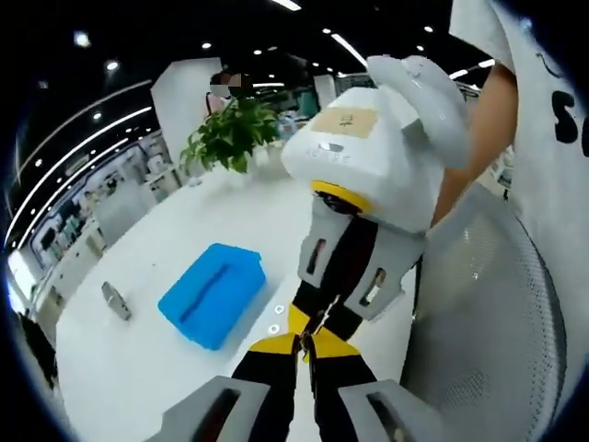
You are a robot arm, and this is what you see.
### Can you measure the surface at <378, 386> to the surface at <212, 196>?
78.1 cm

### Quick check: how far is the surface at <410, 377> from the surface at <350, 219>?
20.8 cm

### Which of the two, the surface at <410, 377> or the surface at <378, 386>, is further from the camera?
the surface at <410, 377>

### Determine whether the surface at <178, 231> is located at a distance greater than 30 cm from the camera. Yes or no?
yes

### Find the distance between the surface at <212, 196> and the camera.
69.2 cm

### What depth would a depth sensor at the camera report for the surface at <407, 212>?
6.7 cm

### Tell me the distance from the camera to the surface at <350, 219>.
12.3 cm

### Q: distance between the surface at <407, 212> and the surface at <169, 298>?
34.3 cm

